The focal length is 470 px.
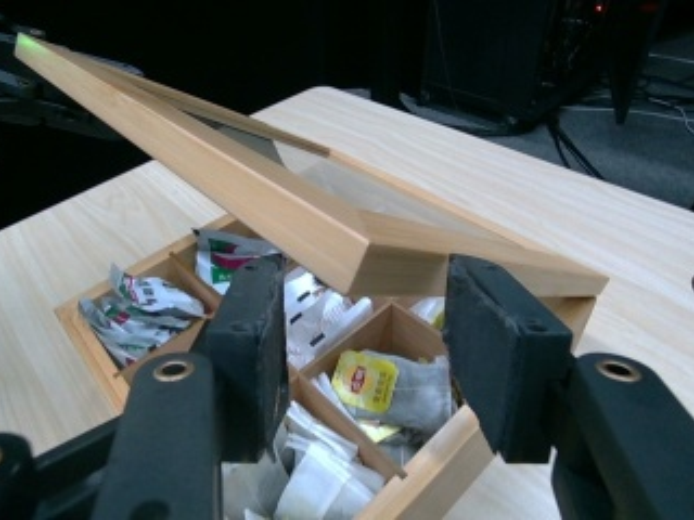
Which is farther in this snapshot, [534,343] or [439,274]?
[439,274]

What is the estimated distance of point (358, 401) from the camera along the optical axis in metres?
0.242

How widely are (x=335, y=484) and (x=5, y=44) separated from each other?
0.283m

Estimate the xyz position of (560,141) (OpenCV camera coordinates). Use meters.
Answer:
(0.759, -0.422, 1.711)

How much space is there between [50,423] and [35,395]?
0.032 m

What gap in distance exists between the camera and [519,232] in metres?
0.425

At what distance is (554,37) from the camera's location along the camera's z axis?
162.1 centimetres

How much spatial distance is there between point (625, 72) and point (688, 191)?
432mm

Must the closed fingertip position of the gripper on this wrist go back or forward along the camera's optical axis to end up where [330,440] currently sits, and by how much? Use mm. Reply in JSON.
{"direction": "forward", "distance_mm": 109}

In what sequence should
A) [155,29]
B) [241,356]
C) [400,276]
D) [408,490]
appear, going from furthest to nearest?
[155,29] → [408,490] → [400,276] → [241,356]

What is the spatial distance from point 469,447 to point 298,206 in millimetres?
172

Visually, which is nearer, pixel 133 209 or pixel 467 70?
pixel 133 209

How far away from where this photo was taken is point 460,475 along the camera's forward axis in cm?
23.3

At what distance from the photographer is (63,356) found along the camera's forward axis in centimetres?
35.2

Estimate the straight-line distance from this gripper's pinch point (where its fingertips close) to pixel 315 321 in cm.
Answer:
16.9

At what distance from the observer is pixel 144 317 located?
0.908ft

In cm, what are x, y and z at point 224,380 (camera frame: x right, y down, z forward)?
(-1.8, 1.8, 6.9)

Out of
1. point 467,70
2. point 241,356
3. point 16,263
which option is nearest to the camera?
point 241,356

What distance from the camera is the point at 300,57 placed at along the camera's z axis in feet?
5.043

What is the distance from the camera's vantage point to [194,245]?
0.323 metres

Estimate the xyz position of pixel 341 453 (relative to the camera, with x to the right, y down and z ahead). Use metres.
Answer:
(-0.003, 0.090, 0.219)

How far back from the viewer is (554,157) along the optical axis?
164.5 centimetres

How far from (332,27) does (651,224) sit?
5.010ft

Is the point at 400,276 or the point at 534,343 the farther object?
the point at 400,276

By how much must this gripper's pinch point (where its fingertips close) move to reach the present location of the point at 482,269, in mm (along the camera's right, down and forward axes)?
(22, -5, -22)

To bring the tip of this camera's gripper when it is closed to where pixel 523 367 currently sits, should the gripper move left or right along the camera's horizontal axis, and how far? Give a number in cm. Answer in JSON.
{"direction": "right", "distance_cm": 2.2}

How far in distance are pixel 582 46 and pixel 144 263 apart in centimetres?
203.6
